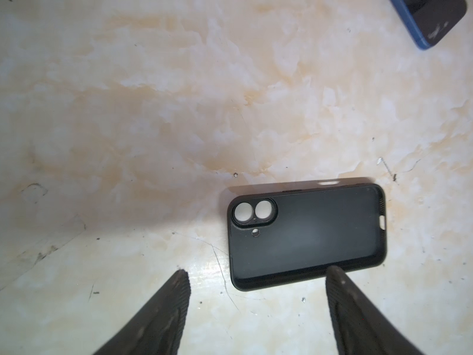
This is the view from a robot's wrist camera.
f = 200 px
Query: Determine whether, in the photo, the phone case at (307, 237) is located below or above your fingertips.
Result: above
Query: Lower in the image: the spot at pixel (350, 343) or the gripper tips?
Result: the spot at pixel (350, 343)
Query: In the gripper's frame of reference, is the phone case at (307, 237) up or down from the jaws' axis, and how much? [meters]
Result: down: 0.044 m
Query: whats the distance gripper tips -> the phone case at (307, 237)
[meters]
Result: 0.098 m
